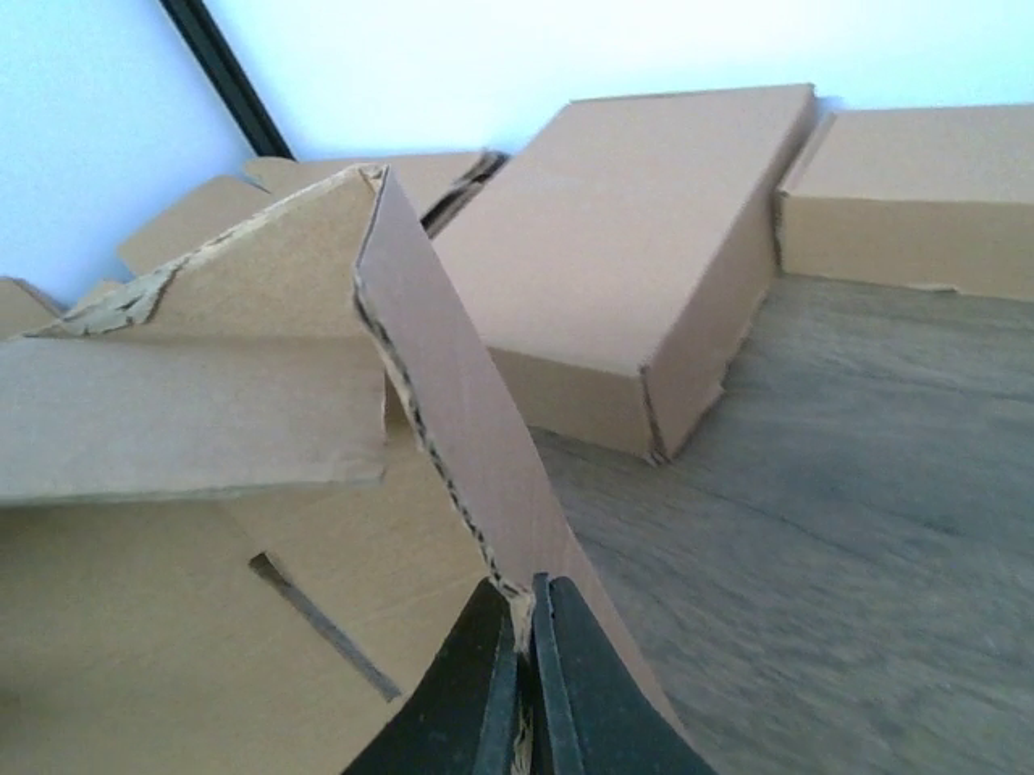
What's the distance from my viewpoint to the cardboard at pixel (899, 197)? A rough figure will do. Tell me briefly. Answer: Depth: 307 mm.
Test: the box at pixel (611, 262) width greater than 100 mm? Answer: Yes
